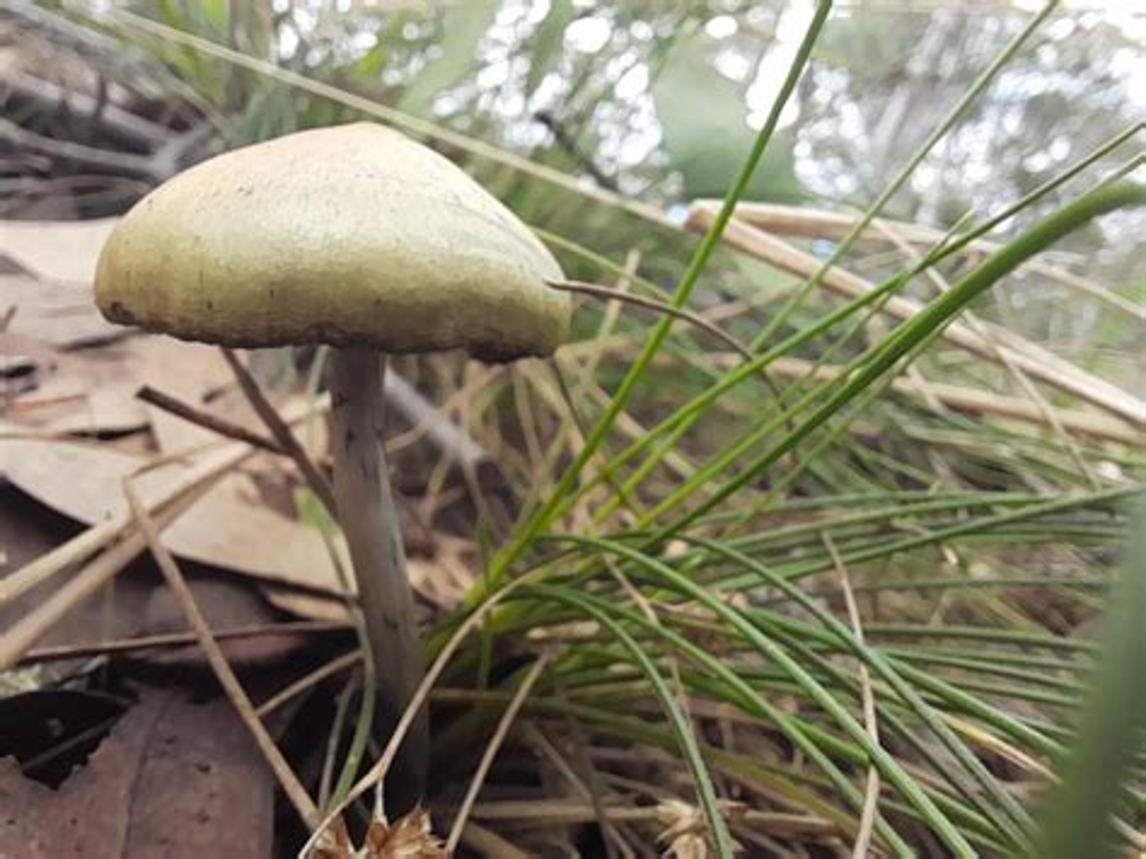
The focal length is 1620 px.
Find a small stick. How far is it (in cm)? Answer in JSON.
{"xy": [221, 661], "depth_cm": 14.9}
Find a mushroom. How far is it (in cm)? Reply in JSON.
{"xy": [351, 293], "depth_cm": 12.3}
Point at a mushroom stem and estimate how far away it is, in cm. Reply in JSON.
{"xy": [378, 557], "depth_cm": 15.1}
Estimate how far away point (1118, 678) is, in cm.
8.3
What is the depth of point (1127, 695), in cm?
8.3
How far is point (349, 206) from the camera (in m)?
0.13
